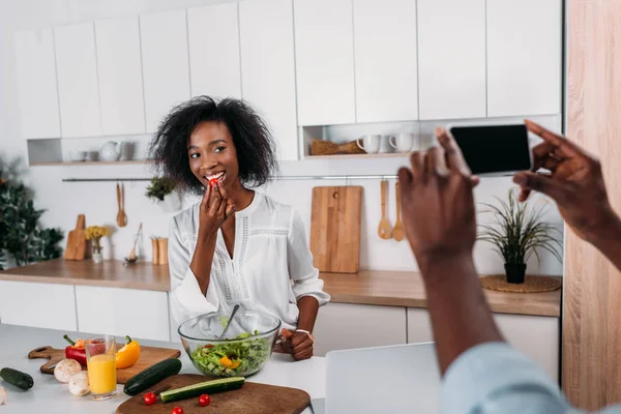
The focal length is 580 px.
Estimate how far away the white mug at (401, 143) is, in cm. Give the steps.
Edge pixels: (389, 142), (414, 142)
True size ≈ 12.4 cm
Apparent size = 414 - 389 = 25 px
Distance = focal length · true size / apparent size = 580 · 12.4 / 25 = 287.7 cm
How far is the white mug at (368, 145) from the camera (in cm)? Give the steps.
Edge pixels: (356, 141), (381, 141)
True size ≈ 12.5 cm
Apparent size = 381 - 356 = 25 px
Distance = focal length · true size / apparent size = 580 · 12.5 / 25 = 290.0 cm
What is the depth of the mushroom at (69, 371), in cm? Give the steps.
Edge pixels: (56, 379), (76, 361)
True size ≈ 7.1 cm
Apparent size = √((76 - 56)² + (379 - 361)²) = 27 px
Distance = focal length · true size / apparent size = 580 · 7.1 / 27 = 152.5 cm
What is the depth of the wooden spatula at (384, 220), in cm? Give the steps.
Edge pixels: (385, 179), (384, 239)
True size ≈ 32.6 cm
Apparent size = √((385 - 384)² + (239 - 179)²) = 60 px
Distance = focal length · true size / apparent size = 580 · 32.6 / 60 = 315.1 cm
